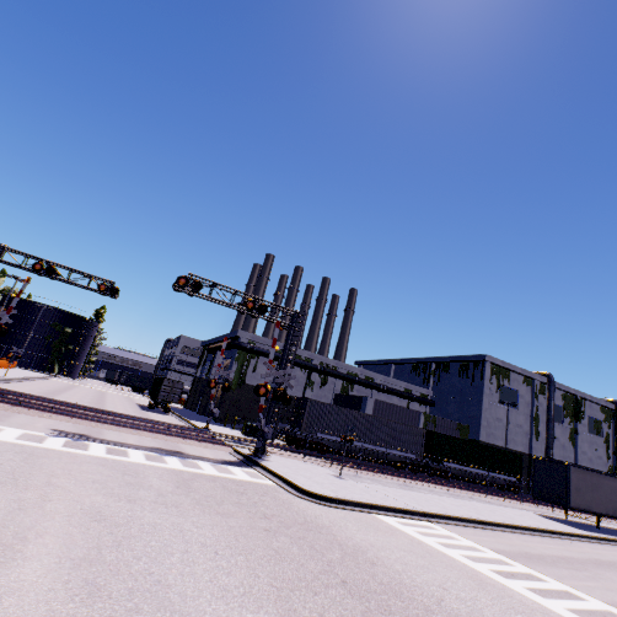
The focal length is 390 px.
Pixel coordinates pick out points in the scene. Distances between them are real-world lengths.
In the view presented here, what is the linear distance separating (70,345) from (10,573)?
288 feet

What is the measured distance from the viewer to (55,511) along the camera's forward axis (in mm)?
8018

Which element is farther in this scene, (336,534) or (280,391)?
(280,391)

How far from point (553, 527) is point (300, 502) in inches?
644

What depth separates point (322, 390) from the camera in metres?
52.1

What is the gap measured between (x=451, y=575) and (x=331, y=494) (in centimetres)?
638

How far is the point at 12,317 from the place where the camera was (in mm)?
77136

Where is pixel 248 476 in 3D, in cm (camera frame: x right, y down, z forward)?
(-244, 703, 1708)

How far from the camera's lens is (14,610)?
4.76m

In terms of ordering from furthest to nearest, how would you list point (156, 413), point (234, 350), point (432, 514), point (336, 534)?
1. point (234, 350)
2. point (156, 413)
3. point (432, 514)
4. point (336, 534)

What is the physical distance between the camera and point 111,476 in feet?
38.5

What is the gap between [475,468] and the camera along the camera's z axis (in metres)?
38.3

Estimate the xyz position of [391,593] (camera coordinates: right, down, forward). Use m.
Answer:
(1.61, 5.43, 7.82)

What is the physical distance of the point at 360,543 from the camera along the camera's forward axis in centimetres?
1074

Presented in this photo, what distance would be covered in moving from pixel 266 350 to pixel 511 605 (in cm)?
4051

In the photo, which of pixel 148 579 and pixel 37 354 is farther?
pixel 37 354

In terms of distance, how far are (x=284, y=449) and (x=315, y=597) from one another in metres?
24.7

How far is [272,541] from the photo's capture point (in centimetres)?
925

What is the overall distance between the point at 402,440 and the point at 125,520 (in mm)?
30350

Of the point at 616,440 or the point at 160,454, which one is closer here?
the point at 160,454

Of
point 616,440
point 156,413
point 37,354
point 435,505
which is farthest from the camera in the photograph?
point 37,354

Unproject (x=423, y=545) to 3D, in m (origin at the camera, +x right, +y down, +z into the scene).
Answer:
(3.50, 7.13, 12.21)

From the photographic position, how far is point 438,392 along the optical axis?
58.4 m
